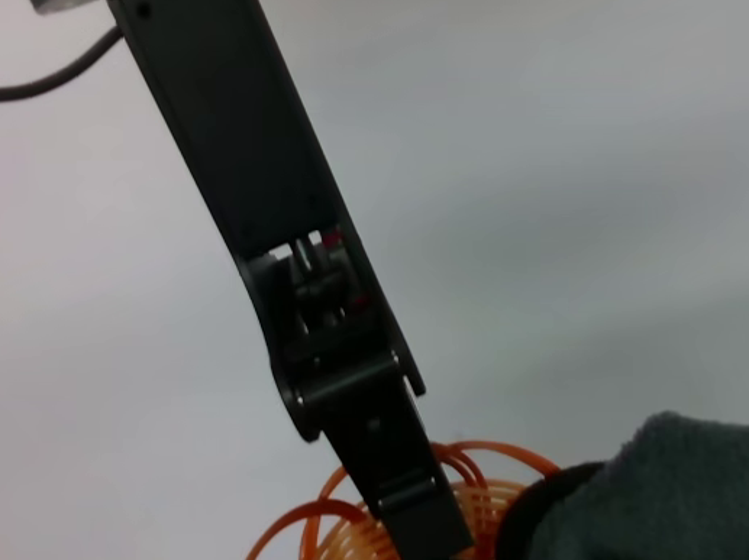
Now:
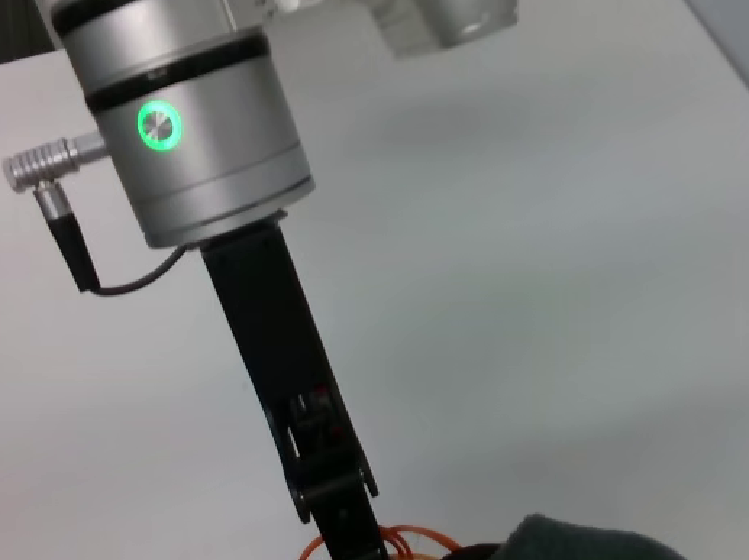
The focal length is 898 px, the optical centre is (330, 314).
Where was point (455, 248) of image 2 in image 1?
[513, 96]
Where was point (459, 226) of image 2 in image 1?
[517, 68]
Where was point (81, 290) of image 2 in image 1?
out of view
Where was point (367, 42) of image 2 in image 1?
out of view
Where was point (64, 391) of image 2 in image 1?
[40, 301]
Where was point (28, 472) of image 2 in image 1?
[3, 400]
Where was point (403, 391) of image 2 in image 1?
[455, 279]
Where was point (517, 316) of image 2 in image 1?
[596, 176]
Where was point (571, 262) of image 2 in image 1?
[663, 103]
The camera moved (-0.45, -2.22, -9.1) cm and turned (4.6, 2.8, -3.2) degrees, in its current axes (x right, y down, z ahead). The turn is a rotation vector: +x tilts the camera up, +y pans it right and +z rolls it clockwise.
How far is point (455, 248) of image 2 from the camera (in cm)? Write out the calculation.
Match in image 1: (513, 96)
Lens distortion: small
With the camera's turn undone = (513, 96) rotated by (-4.6, -2.8, 3.2) degrees = (475, 182)
Parallax in y = 182 - 248 = -66 px
Pixels from centre = 182 - 314 = -132 px
Depth = (focal length * move down - pixels from centre * move ahead) / parallax = (898 * (-2.22) - (-132) * (-9.1)) / (-66) = (-1993.56 - 1201.2) / (-66) = -3194.76 / (-66) = 48.4 cm
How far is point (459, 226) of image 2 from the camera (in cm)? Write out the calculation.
Match in image 1: (517, 68)
Lens distortion: small
With the camera's turn undone = (517, 68) rotated by (-4.6, -2.8, 3.2) degrees = (480, 155)
Parallax in y = 155 - 226 = -71 px
Pixels from centre = 155 - 314 = -159 px
Depth = (focal length * move down - pixels from centre * move ahead) / parallax = (898 * (-2.22) - (-159) * (-9.1)) / (-71) = (-1993.56 - 1446.9) / (-71) = -3440.46 / (-71) = 48.5 cm
